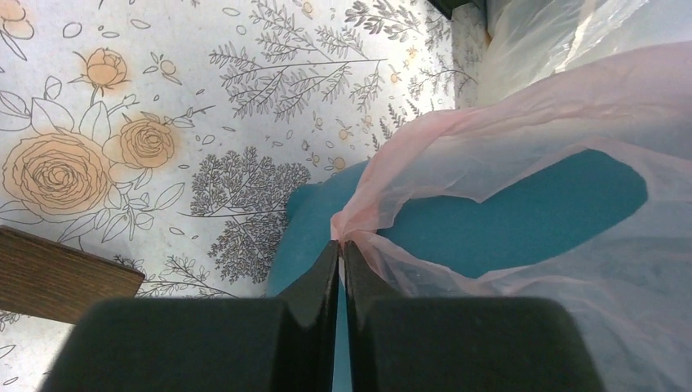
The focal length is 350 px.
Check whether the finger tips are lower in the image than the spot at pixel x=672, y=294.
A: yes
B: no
B
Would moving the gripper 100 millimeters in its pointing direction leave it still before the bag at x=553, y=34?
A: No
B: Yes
B
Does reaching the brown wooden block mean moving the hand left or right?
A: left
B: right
A
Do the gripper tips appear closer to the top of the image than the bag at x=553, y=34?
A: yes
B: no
B
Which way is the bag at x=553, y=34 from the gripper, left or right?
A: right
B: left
A
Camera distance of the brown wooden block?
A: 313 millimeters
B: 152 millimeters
B
